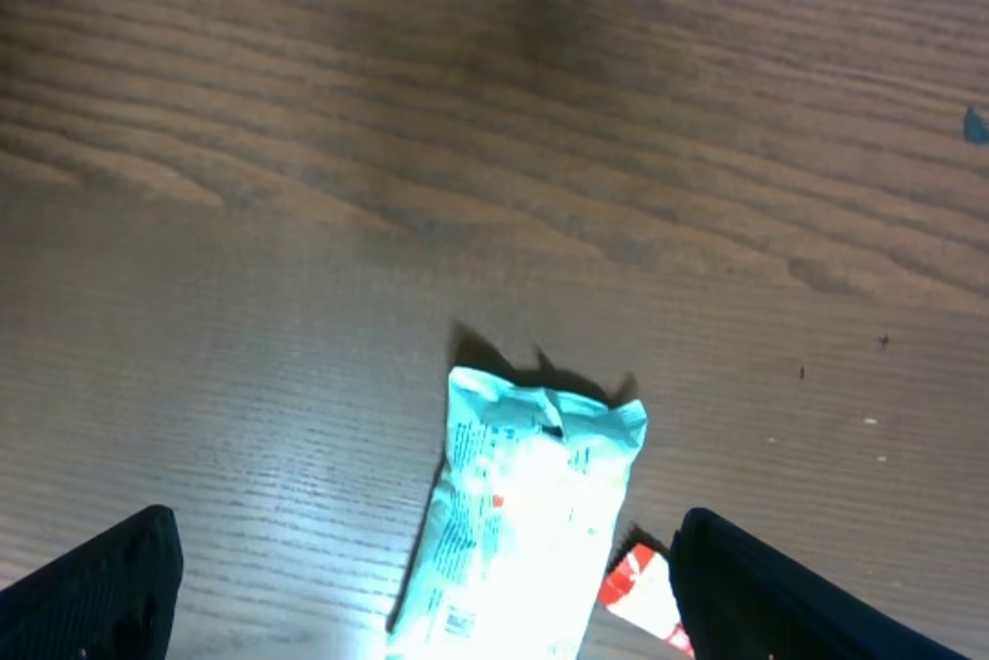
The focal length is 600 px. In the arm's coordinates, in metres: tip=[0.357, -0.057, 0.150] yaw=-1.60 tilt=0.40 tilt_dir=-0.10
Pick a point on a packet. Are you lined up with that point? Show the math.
Packet: pixel (541, 448)
Going straight down, the gripper lands at: (406, 389)
Gap right in the image ≈ 0.052 m
Gap up in the image ≈ -0.019 m
Image right, in the arm's axes = (cos(yaw), sin(yaw)) = (cos(-1.60), sin(-1.60)) = (-0.029, -1.000)
Image up, in the arm's axes = (-sin(yaw), cos(yaw)) = (1.000, -0.029)
Move = gap right × image right + gap up × image up = 0.052 × (-0.029, -1.000) + (-0.019) × (1.000, -0.029) = (-0.021, -0.051) m
New position = tip + move = (0.357, -0.057) + (-0.021, -0.051) = (0.336, -0.108) m
Distance to move = √((-0.021)² + (-0.051)²) = 0.055 m
Lined up (within 0.02 m)? 0.055 ≥ 0.02, so no
